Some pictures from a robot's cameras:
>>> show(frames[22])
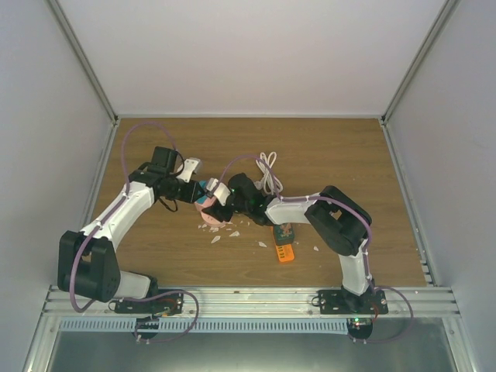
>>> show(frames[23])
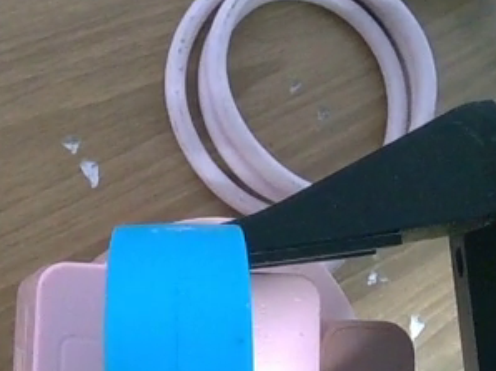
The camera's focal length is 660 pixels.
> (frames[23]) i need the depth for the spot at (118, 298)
70 mm
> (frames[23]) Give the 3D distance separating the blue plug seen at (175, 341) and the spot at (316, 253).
55 mm
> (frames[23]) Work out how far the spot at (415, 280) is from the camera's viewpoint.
258 mm
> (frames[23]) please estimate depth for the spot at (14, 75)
209 mm
